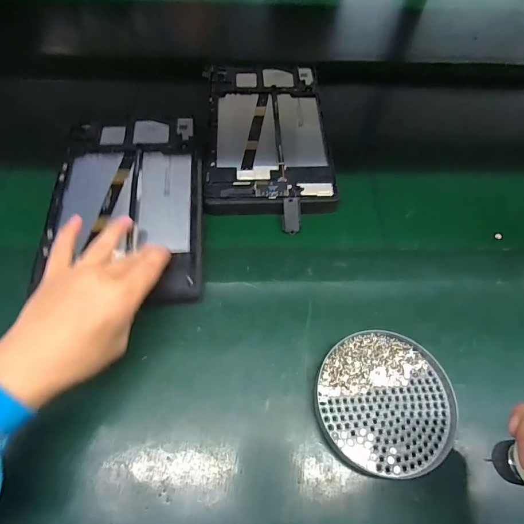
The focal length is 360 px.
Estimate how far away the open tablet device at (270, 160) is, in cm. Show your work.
Opposite edges: (286, 67), (287, 234)
Real size ≈ 20.9 cm
Apparent size = √((287 − 286)² + (234 − 67)²) = 167 px
Depth = focal length × real size / apparent size = 360 × 20.9 / 167 = 45.1 cm
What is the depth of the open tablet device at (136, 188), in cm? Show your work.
Opposite edges: (154, 120), (154, 303)
Real size ≈ 19.5 cm
Apparent size = 303 − 120 = 183 px
Depth = focal length × real size / apparent size = 360 × 19.5 / 183 = 38.4 cm
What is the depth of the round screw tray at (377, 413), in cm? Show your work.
Opposite edges: (385, 330), (385, 478)
Real size ≈ 12.7 cm
Apparent size = 478 − 330 = 148 px
Depth = focal length × real size / apparent size = 360 × 12.7 / 148 = 30.9 cm
